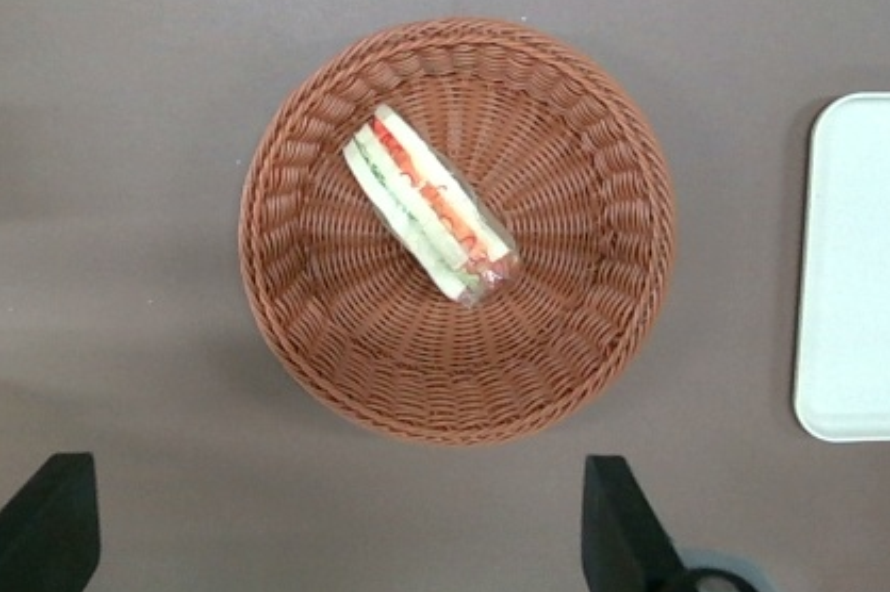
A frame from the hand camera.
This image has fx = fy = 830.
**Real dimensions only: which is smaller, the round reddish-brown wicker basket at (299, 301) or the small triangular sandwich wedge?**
the small triangular sandwich wedge

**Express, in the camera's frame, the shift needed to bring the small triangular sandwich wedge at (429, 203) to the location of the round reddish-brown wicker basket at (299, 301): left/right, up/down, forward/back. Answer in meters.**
left: 0.091 m, down: 0.070 m, forward: 0.045 m

